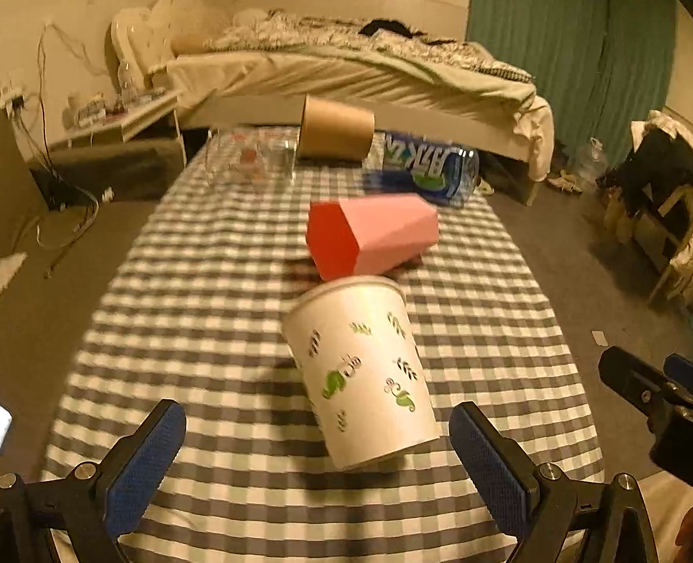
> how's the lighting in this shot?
dim and yellowish, a bit grainy
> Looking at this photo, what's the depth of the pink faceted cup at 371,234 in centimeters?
21.0
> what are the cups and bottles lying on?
they're on a black and white checked cloth.
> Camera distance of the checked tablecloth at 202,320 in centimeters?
20.8
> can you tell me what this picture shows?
a gripper's jaws are open around a white cup with green and black designs, with a pink cup, a brown cup and bottles lying further back and a bed behind them.
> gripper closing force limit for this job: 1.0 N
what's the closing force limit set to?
1.0 N
